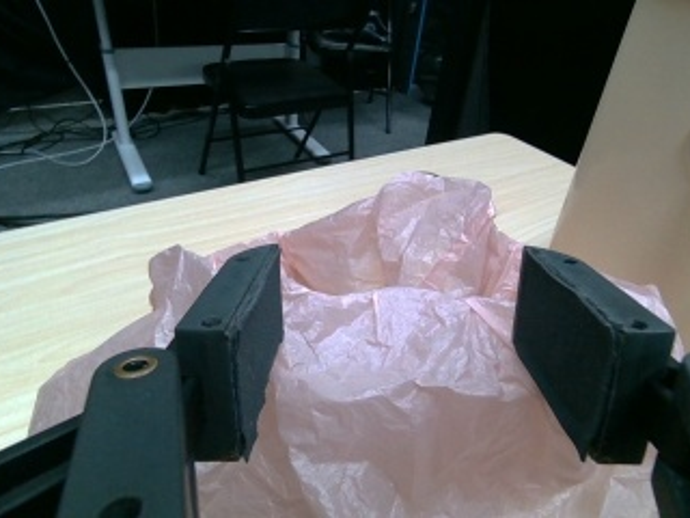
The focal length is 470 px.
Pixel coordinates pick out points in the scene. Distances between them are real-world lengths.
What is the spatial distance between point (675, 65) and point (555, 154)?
148.1cm

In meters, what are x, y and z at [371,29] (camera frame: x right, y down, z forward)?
(0.127, -1.069, 2.169)

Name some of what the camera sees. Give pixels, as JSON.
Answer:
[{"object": "bag", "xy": [389, 324]}]

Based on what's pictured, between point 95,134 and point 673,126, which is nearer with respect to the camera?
point 673,126

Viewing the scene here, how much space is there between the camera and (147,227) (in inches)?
18.32

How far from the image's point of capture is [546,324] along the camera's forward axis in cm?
9.0

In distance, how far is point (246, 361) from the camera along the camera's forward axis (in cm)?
7.6

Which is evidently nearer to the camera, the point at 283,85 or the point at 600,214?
the point at 600,214

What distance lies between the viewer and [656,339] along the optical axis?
2.66 inches

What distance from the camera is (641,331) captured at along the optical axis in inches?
2.66

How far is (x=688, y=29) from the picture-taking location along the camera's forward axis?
6.06 inches

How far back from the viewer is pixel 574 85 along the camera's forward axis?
4.505 feet

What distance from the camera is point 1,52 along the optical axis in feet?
5.901

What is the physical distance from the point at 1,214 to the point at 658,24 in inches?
72.41

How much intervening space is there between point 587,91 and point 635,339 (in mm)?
1523

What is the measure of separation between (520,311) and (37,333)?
361 mm

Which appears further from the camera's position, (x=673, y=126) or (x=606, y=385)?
(x=673, y=126)

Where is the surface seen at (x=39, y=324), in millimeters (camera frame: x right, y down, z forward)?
(-227, 49, 353)
